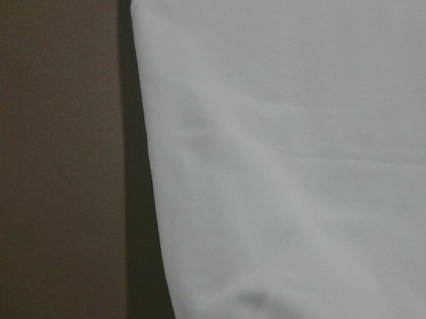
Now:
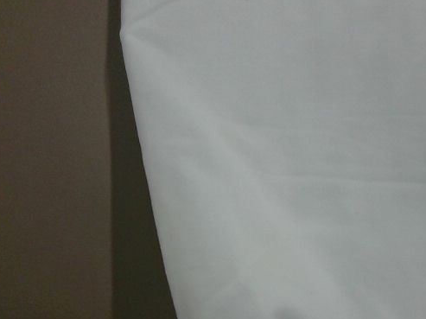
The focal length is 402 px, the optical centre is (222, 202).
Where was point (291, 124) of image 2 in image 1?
[317, 101]
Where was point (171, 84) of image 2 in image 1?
[186, 58]
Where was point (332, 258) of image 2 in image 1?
[363, 246]
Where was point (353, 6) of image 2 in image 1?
out of view
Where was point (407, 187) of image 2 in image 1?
out of view
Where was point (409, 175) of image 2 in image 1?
out of view
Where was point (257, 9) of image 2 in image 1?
out of view
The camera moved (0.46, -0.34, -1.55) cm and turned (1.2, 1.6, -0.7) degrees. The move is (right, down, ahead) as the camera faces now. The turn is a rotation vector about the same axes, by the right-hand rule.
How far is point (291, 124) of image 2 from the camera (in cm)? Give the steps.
Match in image 1: (317, 101)
Lens distortion: small
Corrected for the turn = (317, 101) rotated by (-1.2, -1.6, 0.7) degrees = (306, 112)
Parallax in x = 306 - 291 = 15 px
Pixels from centre = 306 - 222 = 84 px
Depth = (focal length · move right - pixels from centre · move ahead) / parallax = (402 · 0.46 - 84 · (-1.55)) / 15 = (184.92 - (-130.2)) / 15 = 315.12 / 15 = 21.0 cm
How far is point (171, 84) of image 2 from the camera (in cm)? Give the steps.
Match in image 1: (186, 58)
Lens distortion: small
Corrected for the turn = (186, 58) rotated by (-1.2, -1.6, 0.7) degrees = (177, 67)
Parallax in y = 67 - 84 = -17 px
Pixels from centre = 67 - 202 = -135 px
Depth = (focal length · move down - pixels from centre · move ahead) / parallax = (402 · (-0.34) - (-135) · (-1.55)) / (-17) = (-136.68 - 209.25) / (-17) = -345.93 / (-17) = 20.3 cm
